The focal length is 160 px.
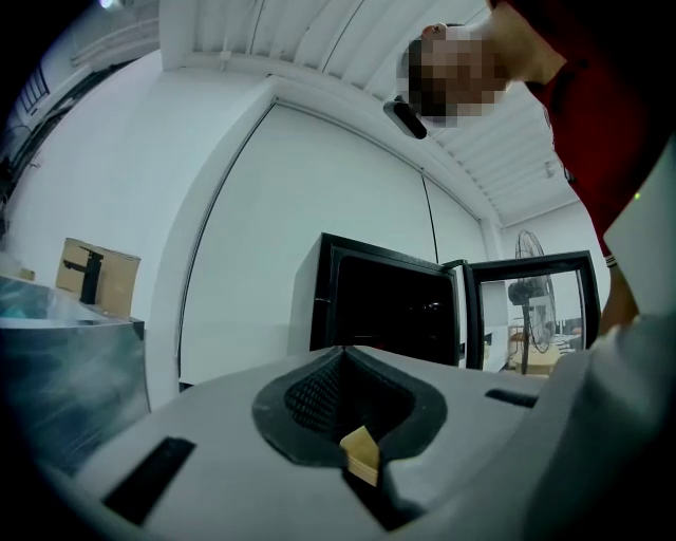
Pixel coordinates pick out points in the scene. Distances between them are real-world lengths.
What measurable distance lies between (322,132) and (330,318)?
1659 mm

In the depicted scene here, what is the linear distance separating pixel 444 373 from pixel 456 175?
9.576 ft

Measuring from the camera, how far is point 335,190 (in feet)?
3.604

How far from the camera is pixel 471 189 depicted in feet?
6.849

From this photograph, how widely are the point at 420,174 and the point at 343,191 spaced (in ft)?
4.685

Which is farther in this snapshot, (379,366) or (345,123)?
(345,123)

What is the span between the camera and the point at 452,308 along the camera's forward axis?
0.362 meters

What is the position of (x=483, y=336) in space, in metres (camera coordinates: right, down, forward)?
(0.346, 0.161, 0.291)

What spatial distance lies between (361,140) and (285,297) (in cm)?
173.6

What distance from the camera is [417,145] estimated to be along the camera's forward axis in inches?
60.19

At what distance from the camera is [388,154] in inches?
61.69

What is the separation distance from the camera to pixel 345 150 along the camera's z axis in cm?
126.3

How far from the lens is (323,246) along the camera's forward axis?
25.8 cm

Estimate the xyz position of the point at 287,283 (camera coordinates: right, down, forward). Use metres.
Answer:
(-0.276, 0.073, 0.822)

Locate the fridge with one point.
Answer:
(385,311)

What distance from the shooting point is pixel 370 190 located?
4.152 ft

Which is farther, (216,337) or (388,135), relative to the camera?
(388,135)

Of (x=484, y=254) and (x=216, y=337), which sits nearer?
(x=216, y=337)
